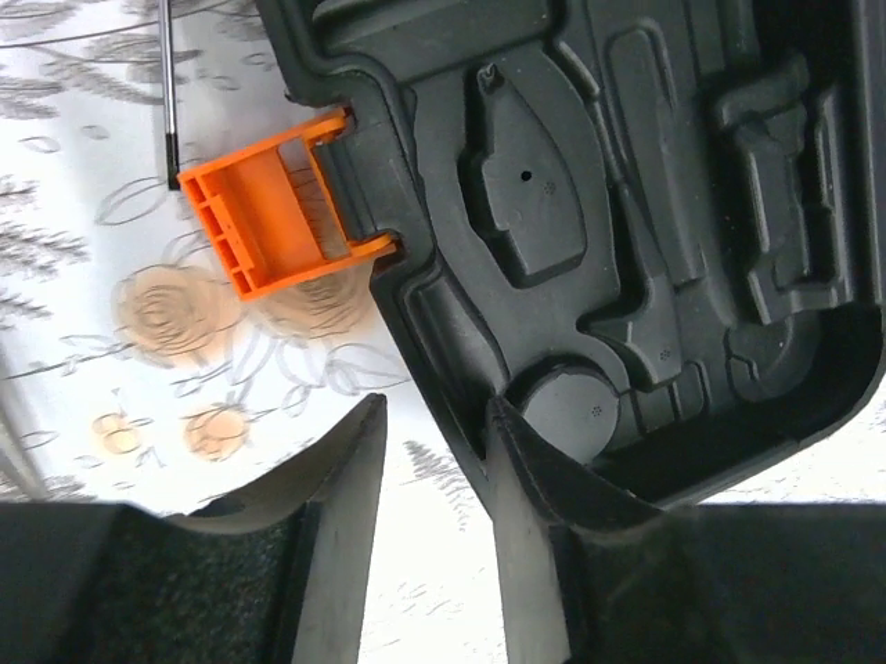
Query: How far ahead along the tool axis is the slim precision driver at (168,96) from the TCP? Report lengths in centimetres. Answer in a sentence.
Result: The remaining forward travel before the fingers are even with the slim precision driver at (168,96) is 5.3 centimetres.
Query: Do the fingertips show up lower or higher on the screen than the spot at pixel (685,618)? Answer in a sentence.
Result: The fingertips are higher in the photo.
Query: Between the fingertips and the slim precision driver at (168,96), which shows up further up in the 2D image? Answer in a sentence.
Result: In the 2D image, the slim precision driver at (168,96) appears further up.
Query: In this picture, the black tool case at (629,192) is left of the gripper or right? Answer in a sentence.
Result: In this image, the black tool case at (629,192) sits on the gripper's right.
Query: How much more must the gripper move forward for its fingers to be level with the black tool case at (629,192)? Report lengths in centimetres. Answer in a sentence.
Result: Along where the gripper points, the separation between its tips and the black tool case at (629,192) is 4.9 centimetres.
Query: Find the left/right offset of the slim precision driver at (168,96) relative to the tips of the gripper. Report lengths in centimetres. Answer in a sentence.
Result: Relative to the jaws, the side-to-side position of the slim precision driver at (168,96) is 6.7 centimetres to the left.
